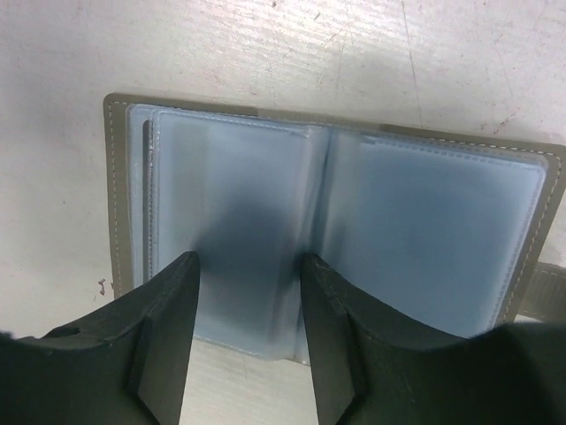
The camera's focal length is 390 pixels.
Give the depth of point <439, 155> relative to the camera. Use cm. Roughly 11.7 cm.
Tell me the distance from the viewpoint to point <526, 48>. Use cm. Roughly 12.2 cm.
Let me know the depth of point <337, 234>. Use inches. Roughly 5.3 in.
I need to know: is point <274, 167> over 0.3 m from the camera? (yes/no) No.
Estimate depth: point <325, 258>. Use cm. Roughly 14.0 cm.
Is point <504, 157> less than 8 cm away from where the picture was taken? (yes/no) No.
